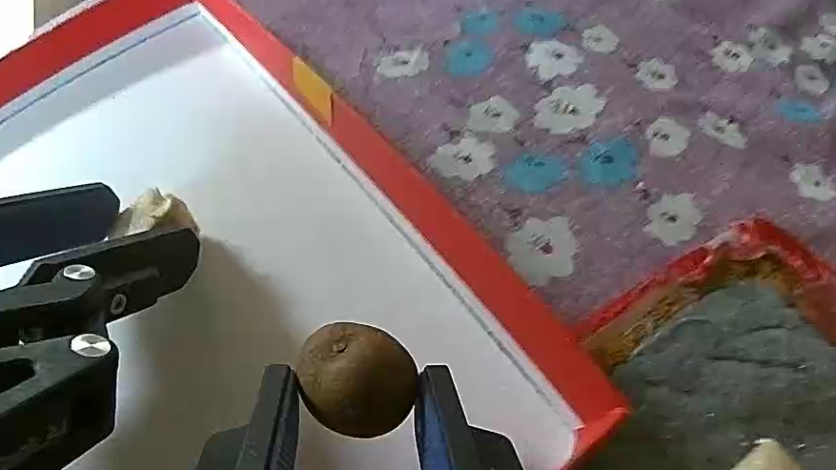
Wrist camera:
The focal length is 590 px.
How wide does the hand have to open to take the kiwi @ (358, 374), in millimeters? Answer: 23 mm
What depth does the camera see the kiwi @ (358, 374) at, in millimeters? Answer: 110 mm
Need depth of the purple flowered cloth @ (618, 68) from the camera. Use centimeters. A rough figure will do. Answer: 21 cm
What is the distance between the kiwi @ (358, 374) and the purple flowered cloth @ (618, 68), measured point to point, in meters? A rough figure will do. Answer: 0.17 m
